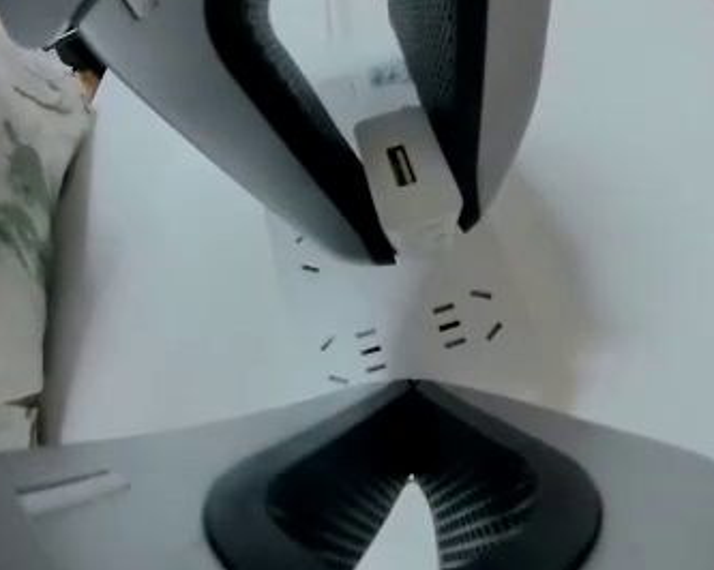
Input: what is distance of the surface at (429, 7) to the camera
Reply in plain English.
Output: That's 8 cm.
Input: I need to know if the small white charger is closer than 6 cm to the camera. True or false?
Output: false
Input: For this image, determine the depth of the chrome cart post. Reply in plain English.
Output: There isn't a chrome cart post in this view.
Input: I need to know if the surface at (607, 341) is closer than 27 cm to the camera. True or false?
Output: true
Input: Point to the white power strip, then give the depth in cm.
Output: (412, 326), 12 cm
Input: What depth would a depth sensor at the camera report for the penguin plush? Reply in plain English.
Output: I can't find the penguin plush in this picture.
